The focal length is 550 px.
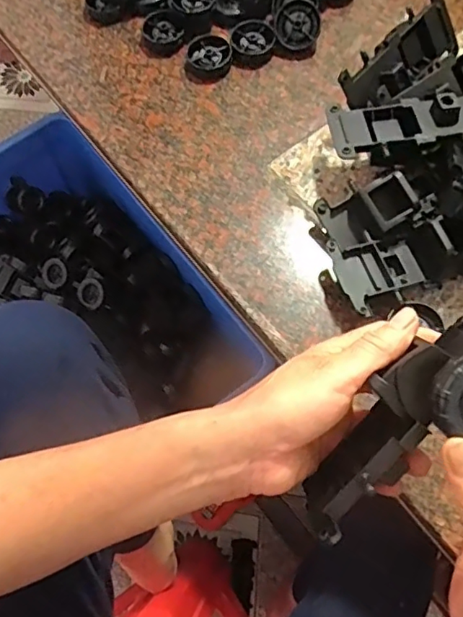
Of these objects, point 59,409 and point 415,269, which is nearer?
point 59,409

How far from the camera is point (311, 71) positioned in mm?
595

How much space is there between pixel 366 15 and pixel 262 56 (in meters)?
0.131

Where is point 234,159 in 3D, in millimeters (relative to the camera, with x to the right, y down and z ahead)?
(3, -148, 551)

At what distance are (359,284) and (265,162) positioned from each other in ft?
0.549

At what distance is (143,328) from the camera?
0.812 metres

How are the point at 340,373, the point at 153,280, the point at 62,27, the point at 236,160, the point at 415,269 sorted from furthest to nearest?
the point at 153,280, the point at 62,27, the point at 236,160, the point at 415,269, the point at 340,373

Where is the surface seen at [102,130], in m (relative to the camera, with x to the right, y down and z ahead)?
(-0.133, -0.184, 0.570)

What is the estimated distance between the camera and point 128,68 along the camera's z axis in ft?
1.983

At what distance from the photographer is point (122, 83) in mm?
597

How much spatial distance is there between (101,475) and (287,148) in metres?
0.383

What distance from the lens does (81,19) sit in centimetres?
64.4

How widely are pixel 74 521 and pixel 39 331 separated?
0.129 metres

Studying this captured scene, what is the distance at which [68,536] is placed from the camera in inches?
11.58

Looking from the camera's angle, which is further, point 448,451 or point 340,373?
point 340,373

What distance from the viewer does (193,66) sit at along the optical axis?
598 millimetres

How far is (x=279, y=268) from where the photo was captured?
0.502 m

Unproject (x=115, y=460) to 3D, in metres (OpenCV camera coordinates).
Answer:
(-0.062, 0.081, 0.290)

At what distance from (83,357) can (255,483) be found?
15.3cm

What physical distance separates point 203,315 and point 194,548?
432 millimetres

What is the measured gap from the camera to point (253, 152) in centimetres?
55.4

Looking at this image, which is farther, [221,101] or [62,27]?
[62,27]

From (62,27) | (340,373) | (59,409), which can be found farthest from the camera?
(62,27)
